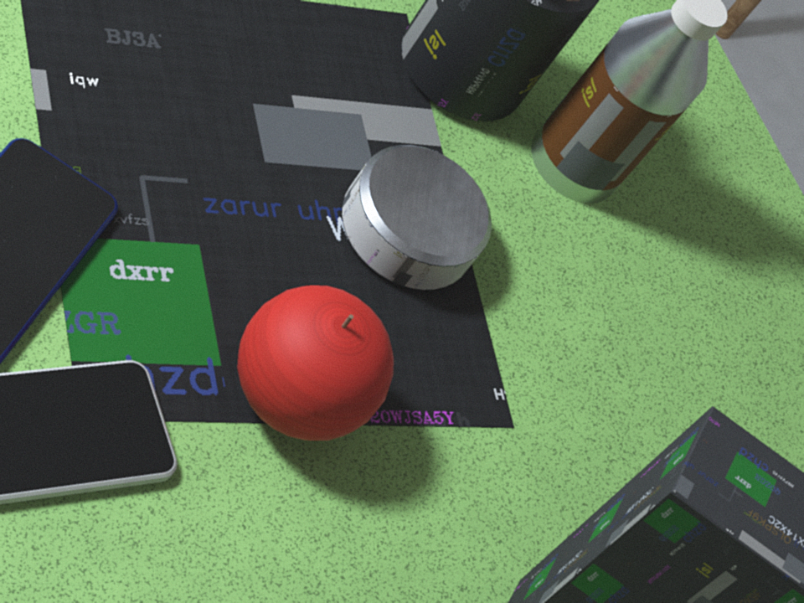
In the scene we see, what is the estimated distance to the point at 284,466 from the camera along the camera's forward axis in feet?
3.452

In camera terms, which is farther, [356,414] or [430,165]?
[430,165]

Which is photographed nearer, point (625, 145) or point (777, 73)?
point (625, 145)

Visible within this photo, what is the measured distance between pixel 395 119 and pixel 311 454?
25.6 cm

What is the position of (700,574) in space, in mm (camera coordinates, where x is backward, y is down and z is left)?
(-915, 127, -139)

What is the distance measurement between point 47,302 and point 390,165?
0.748 ft

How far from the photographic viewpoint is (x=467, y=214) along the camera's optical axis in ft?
3.794

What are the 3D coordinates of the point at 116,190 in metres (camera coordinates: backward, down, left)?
(-1.102, -0.062, 0.160)

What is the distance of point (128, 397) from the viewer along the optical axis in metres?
1.024

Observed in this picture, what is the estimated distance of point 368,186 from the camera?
3.726ft

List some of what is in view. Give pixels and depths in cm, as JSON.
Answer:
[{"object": "can", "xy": [416, 217], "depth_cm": 113.8}]

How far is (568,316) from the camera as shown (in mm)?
1197

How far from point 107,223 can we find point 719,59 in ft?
1.675

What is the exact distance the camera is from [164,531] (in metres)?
1.001

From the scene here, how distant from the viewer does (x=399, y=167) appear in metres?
1.154

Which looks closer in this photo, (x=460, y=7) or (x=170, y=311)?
(x=170, y=311)

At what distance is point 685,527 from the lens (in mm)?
899

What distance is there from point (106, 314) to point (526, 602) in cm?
27.0
